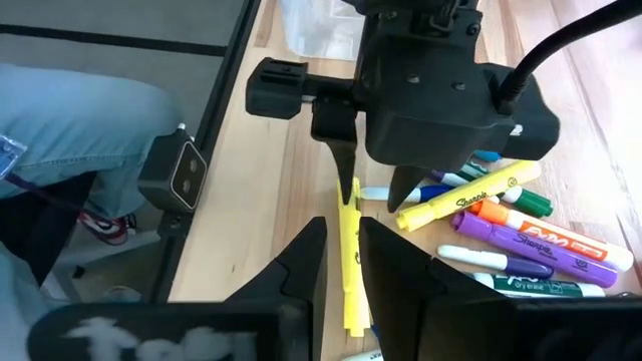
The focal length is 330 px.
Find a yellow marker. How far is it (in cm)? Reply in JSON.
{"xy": [523, 170], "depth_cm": 25.9}
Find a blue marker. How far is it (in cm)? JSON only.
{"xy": [373, 194], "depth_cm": 27.5}
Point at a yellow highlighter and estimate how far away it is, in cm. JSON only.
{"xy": [355, 300], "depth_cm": 22.9}
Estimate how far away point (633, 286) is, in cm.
25.3
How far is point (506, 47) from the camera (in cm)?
37.8
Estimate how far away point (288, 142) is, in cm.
30.6
